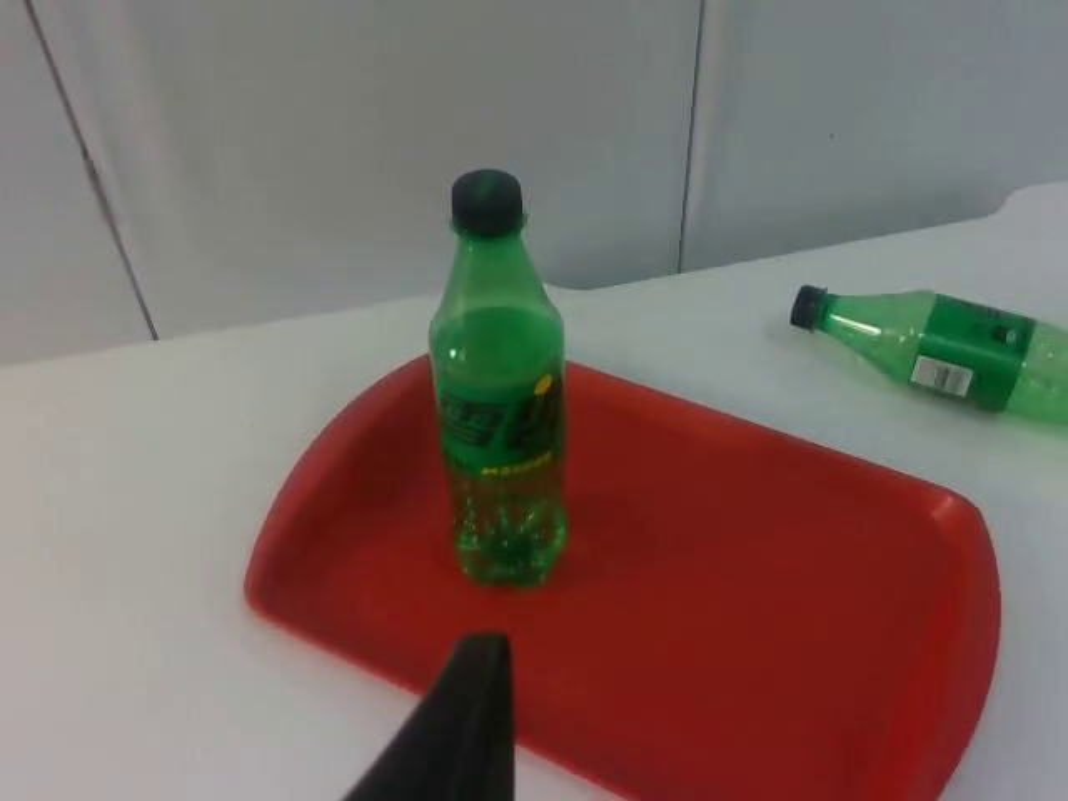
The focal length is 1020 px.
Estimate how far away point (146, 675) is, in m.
0.528
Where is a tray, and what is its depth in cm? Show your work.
Location: (753, 569)
Endpoints: (290, 477), (982, 710)
Apparent size = √((982 − 290)² + (710 − 477)²) = 730 px
Real size ≈ 38.0 cm
Distance = focal length × real size / apparent size = 1020 × 38.0 / 730 = 53.1 cm
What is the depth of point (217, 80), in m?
0.606
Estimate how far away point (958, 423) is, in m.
0.650
